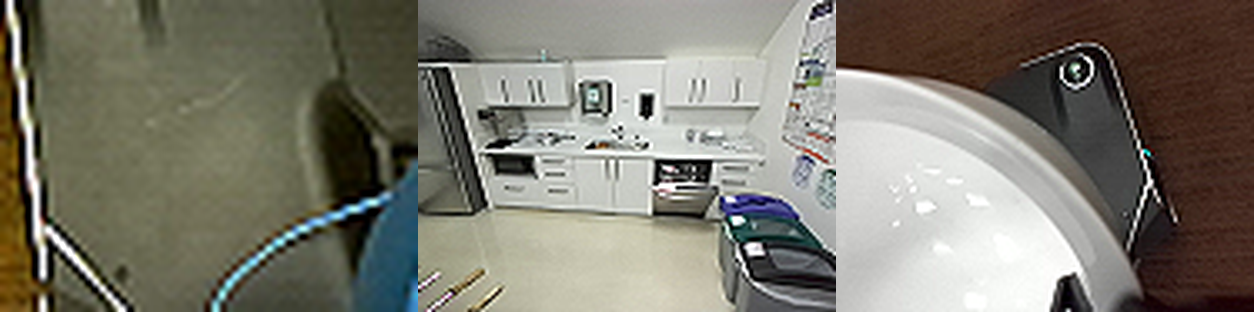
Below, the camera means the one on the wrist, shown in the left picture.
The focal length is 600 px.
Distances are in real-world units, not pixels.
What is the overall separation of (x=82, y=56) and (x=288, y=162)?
163 mm

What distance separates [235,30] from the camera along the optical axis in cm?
44.1

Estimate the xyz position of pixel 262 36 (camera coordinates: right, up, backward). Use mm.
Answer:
(40, 89, -441)

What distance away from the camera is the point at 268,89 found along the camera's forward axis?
1.414ft

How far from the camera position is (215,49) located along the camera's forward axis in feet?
1.43

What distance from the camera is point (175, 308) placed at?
39.6 cm

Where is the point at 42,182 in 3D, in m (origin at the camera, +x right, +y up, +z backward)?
(-0.109, -0.017, -0.407)

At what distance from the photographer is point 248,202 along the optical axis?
412mm

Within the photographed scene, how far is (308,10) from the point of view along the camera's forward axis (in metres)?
0.45

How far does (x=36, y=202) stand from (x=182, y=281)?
10.8 centimetres

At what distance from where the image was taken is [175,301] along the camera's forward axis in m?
0.40

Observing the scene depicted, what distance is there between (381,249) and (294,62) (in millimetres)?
313

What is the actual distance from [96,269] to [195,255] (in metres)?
0.06

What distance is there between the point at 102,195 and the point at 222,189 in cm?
8.0

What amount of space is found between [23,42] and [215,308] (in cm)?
22.5

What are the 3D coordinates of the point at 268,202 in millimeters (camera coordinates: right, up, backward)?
(41, -31, -413)

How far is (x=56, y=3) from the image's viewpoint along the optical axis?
1.412 feet

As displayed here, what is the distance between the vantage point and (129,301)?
396mm
